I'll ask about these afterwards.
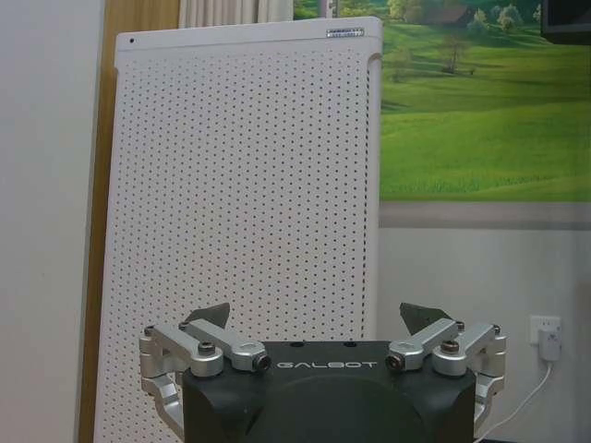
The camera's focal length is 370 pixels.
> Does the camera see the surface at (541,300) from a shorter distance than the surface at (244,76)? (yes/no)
no
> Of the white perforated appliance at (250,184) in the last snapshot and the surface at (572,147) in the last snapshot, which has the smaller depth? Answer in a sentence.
Between the white perforated appliance at (250,184) in the last snapshot and the surface at (572,147) in the last snapshot, the lens is nearest to the white perforated appliance at (250,184) in the last snapshot.
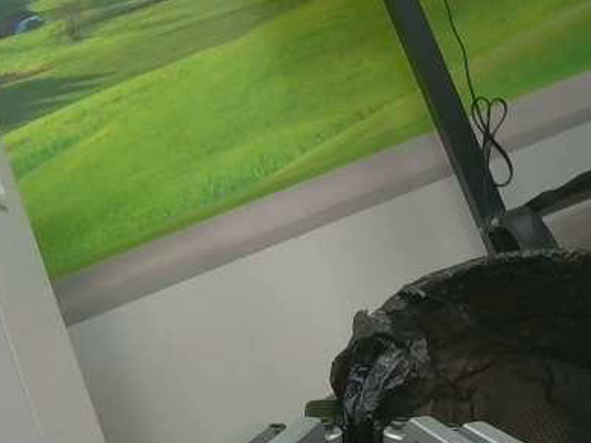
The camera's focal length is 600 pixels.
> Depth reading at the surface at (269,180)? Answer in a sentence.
The surface at (269,180) sits 1055 millimetres from the camera.
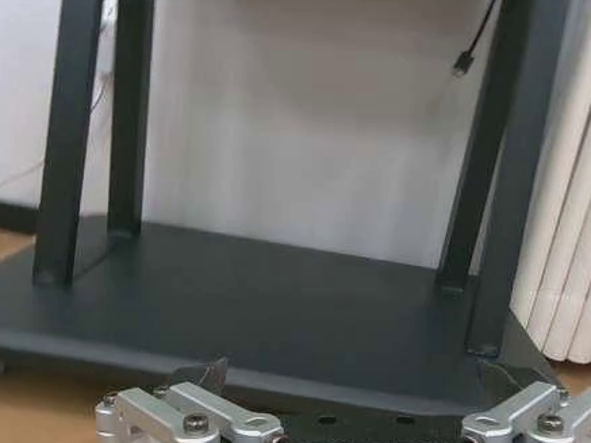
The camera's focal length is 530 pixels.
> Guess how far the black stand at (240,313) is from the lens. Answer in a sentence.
The camera sees the black stand at (240,313) at a depth of 640 millimetres.
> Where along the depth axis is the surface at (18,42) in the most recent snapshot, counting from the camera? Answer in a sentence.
The distance from the camera to the surface at (18,42) in the most recent snapshot is 932 millimetres.
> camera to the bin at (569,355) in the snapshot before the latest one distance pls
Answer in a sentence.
The bin at (569,355) in the snapshot before the latest one lies at roughly 285 millimetres from the camera.
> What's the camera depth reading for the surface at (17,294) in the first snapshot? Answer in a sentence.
The range from the camera to the surface at (17,294) in the first snapshot is 793 millimetres.
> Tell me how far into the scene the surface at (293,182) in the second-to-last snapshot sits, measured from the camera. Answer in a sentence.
The distance from the camera to the surface at (293,182) in the second-to-last snapshot is 1052 millimetres.
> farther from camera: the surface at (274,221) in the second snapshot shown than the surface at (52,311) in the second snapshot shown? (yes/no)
yes
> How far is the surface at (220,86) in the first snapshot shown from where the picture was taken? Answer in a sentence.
As far as I can tell, the surface at (220,86) in the first snapshot shown is 714 millimetres from the camera.
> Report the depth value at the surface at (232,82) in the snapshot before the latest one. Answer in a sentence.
Relative to the camera, the surface at (232,82) in the snapshot before the latest one sits at a depth of 1087 millimetres.
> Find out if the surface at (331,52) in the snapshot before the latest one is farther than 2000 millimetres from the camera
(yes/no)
no
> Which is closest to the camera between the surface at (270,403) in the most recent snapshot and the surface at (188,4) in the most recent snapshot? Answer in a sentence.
Weighing the surface at (270,403) in the most recent snapshot against the surface at (188,4) in the most recent snapshot for camera distance, the nearer is the surface at (270,403) in the most recent snapshot.
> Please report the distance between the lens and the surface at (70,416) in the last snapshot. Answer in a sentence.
Relative to the camera, the surface at (70,416) in the last snapshot sits at a depth of 556 millimetres.
